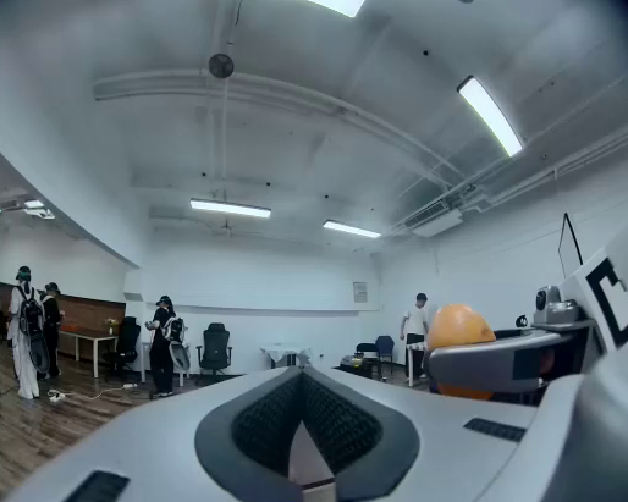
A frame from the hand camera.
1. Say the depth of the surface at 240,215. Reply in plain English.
The distance between the lens and the surface at 240,215 is 3.96 m.
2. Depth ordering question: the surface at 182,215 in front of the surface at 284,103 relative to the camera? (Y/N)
N
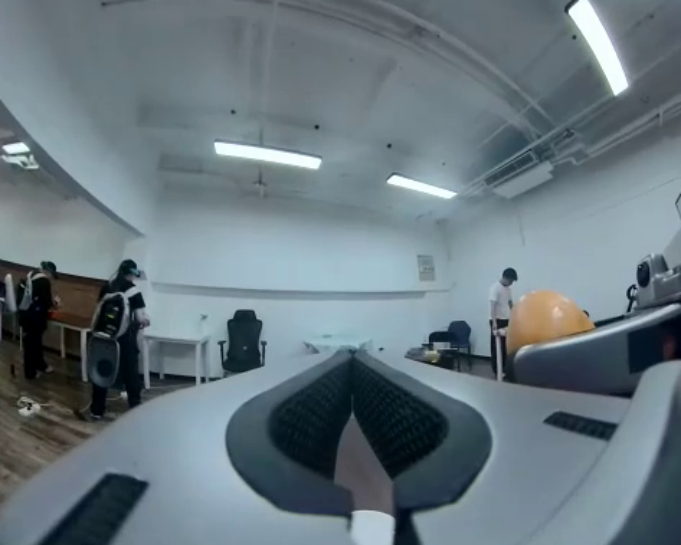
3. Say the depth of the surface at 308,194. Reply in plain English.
The distance between the lens and the surface at 308,194 is 3.82 m.
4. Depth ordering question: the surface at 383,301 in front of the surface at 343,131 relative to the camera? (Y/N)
N
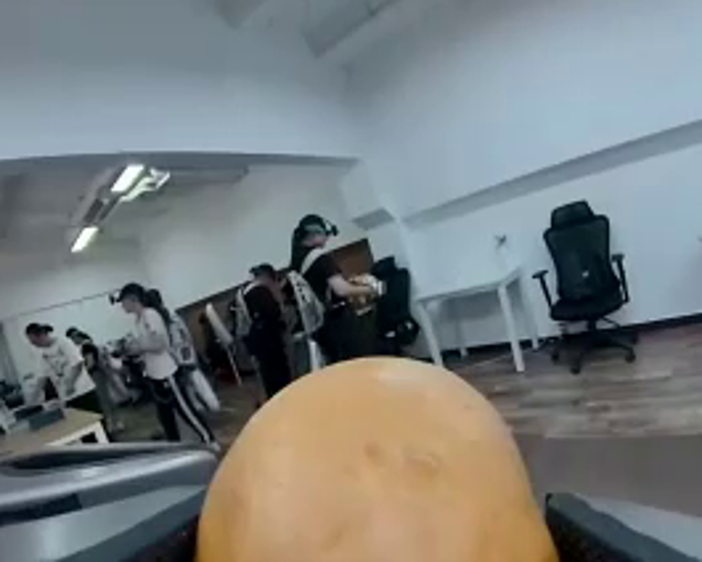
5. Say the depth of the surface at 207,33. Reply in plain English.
The distance between the lens and the surface at 207,33 is 2.89 m.
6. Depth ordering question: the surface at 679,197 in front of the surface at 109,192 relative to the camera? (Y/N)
Y
